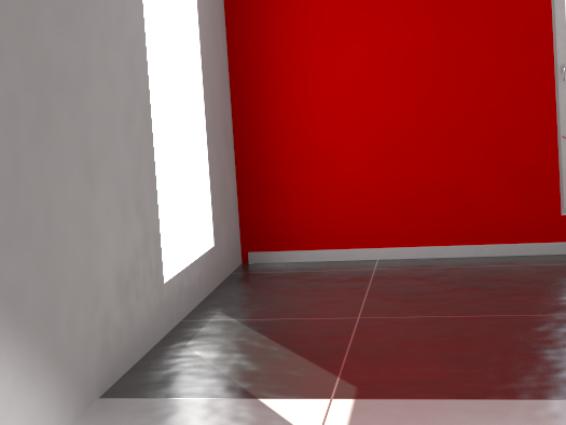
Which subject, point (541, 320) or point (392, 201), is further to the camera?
point (392, 201)

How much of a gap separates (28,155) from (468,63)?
4.39 metres

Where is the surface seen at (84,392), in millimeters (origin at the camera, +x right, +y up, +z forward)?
(-907, -818, 4367)

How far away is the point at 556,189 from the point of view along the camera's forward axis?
7.39 metres

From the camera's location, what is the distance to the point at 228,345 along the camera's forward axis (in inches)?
211

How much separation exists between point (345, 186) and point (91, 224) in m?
3.44

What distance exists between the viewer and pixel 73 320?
427 cm

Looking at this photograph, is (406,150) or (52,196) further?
(406,150)

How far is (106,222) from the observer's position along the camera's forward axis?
4723 mm

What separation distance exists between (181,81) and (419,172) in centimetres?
203

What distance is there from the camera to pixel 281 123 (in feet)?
25.1

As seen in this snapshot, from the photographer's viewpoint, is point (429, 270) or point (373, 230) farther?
point (373, 230)

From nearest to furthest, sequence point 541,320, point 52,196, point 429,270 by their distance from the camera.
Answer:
1. point 52,196
2. point 541,320
3. point 429,270

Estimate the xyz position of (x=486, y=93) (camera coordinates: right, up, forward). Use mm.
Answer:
(1551, 912, 7370)

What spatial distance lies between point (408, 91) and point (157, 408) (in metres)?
3.92

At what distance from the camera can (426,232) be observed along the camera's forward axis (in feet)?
24.9

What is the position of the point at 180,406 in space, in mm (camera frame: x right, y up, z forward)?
(-466, -875, 4366)

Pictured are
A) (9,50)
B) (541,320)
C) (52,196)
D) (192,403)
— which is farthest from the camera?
(541,320)

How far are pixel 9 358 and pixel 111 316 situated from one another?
3.77 ft

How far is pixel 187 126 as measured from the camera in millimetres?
6855

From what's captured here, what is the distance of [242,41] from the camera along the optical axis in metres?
7.61

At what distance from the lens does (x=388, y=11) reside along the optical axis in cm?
740

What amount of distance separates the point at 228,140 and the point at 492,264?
221 cm
